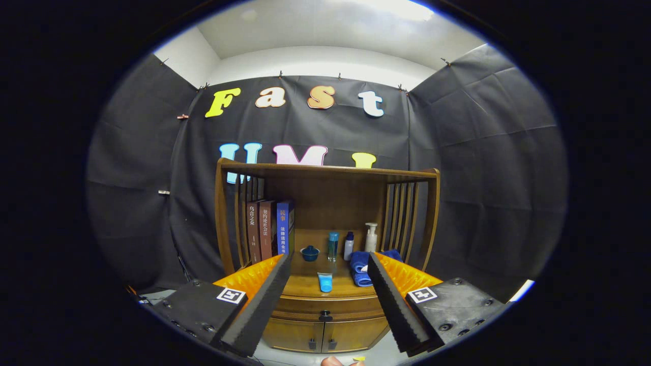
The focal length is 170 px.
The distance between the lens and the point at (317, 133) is 40 inches.
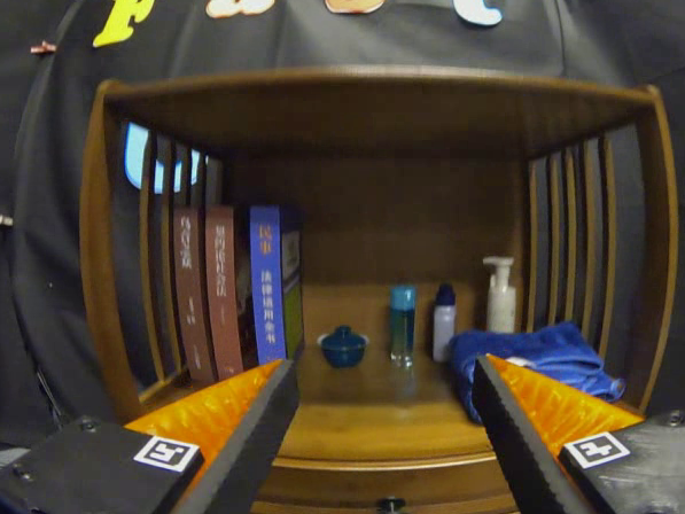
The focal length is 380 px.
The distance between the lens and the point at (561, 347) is 15 inches.
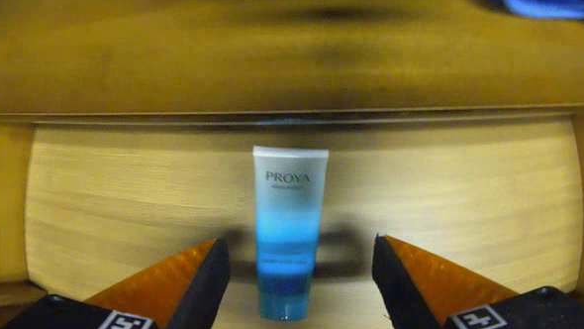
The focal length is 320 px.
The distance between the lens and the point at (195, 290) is 4 inches.
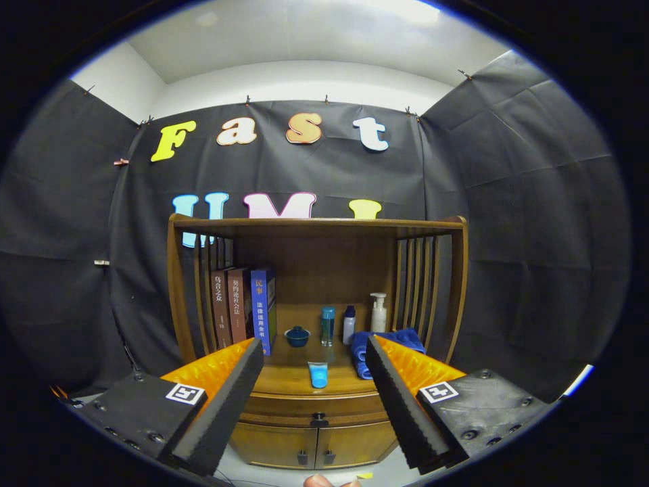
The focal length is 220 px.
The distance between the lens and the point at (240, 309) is 20 inches.
